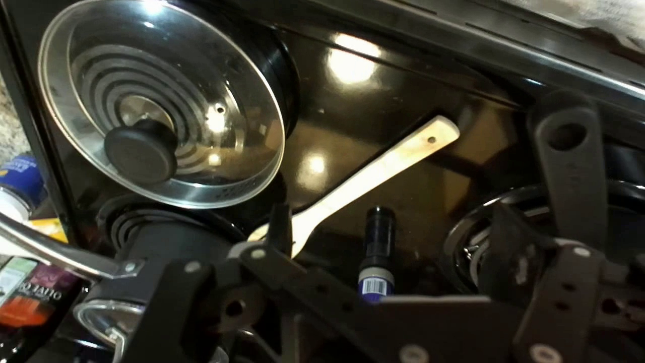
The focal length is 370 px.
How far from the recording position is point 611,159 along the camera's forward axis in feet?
1.009

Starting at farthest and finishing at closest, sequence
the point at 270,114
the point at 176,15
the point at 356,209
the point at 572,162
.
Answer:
the point at 356,209 > the point at 270,114 > the point at 176,15 > the point at 572,162

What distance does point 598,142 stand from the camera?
7.19 inches

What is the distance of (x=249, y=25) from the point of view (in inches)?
11.20

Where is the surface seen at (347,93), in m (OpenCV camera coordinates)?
(0.019, -0.076, 0.314)

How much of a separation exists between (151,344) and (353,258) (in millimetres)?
414

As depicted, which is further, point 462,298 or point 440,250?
point 440,250

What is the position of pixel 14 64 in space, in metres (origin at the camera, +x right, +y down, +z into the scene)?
(-0.289, -0.111, 0.345)

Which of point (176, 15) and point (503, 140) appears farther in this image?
point (503, 140)

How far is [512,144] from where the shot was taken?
32.0cm

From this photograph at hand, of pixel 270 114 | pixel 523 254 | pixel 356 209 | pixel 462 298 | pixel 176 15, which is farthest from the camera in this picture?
pixel 356 209

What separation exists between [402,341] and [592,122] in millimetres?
163

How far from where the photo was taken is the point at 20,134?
1.623 ft

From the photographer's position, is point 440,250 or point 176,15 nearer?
point 176,15

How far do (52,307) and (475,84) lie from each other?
0.699 m

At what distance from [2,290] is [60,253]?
1.183 ft

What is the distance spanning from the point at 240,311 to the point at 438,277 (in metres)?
0.407

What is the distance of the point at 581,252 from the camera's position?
11.7 cm

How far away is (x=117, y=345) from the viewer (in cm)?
39.0

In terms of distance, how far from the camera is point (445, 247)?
0.418m

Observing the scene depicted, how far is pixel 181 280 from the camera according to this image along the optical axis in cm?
10.1

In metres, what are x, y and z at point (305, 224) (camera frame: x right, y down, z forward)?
(-0.023, 0.049, 0.444)

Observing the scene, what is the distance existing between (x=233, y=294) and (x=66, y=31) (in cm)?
28.4
